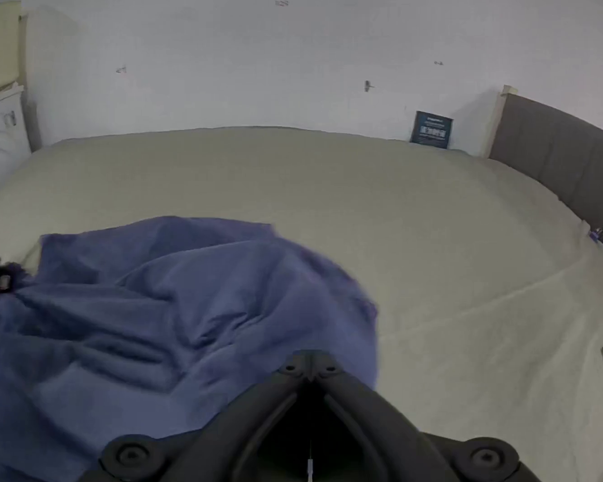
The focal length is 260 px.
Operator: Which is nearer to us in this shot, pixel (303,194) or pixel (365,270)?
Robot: In this photo, of pixel (303,194) and pixel (365,270), the one closer to the camera is pixel (365,270).
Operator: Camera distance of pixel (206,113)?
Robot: Relative to the camera, pixel (206,113) sits at a depth of 86.2 centimetres.
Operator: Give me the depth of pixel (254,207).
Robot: The z-distance from the camera to pixel (254,207) is 38.8 centimetres.
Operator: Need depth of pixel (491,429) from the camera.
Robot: The range from the camera to pixel (491,429) is 14.4 centimetres.
